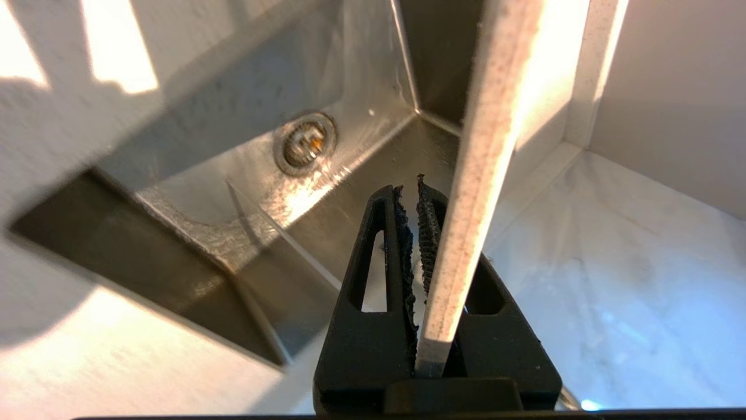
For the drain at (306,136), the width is 115 mm.
